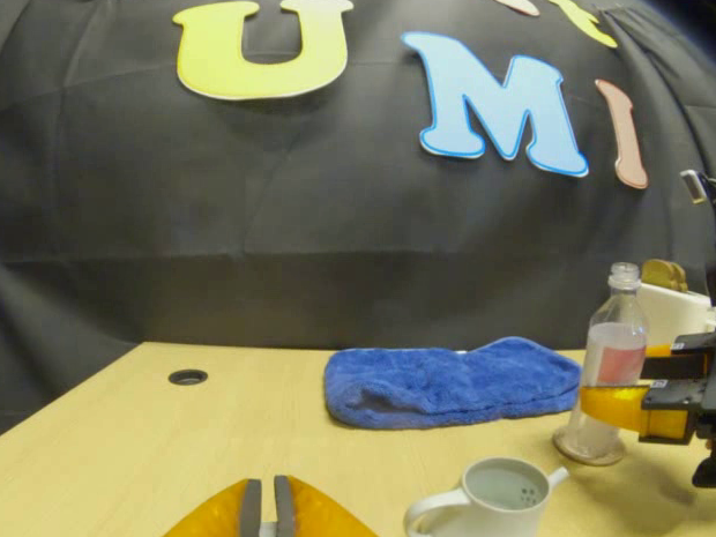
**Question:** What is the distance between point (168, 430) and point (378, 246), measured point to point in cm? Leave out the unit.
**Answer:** 44.2

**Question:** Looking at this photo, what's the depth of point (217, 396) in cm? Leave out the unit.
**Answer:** 41.2

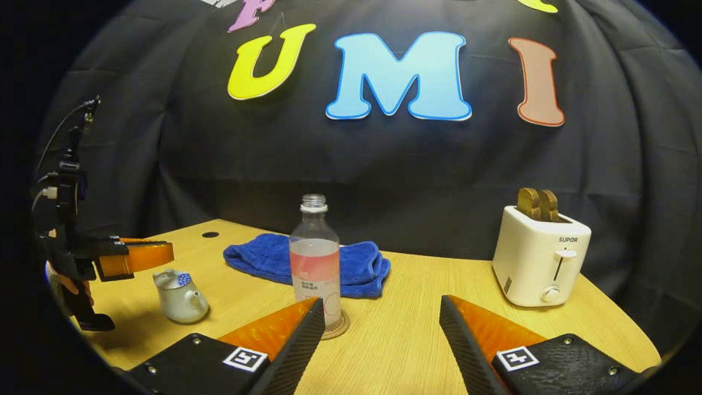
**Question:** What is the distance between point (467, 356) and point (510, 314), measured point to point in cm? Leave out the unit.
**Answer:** 29.0

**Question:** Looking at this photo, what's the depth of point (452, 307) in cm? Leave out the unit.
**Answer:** 11.7

